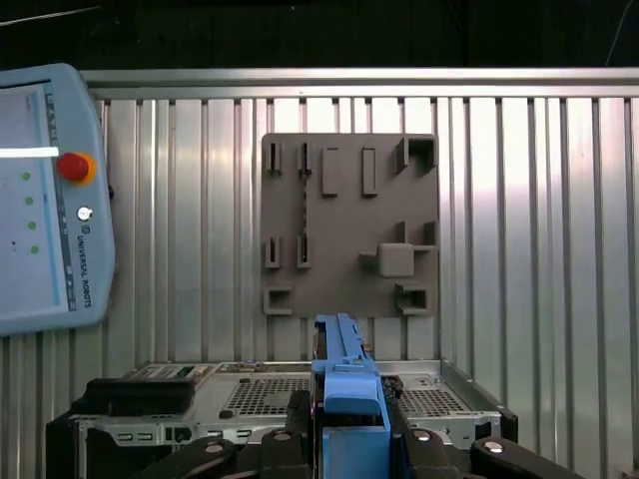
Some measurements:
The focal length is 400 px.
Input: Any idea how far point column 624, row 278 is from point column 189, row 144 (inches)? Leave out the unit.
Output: 21.6
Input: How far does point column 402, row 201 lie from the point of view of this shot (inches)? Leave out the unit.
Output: 18.3
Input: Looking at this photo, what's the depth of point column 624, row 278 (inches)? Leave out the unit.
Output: 18.5
